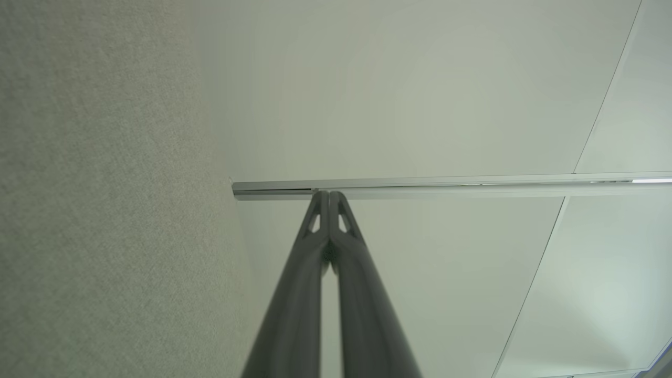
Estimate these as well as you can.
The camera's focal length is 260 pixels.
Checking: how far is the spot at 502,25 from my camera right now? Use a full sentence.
The camera sees the spot at 502,25 at a depth of 577mm.

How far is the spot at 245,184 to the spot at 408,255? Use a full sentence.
From the spot at 245,184 to the spot at 408,255 it is 565mm.

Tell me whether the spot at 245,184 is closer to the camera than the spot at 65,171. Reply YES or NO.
NO

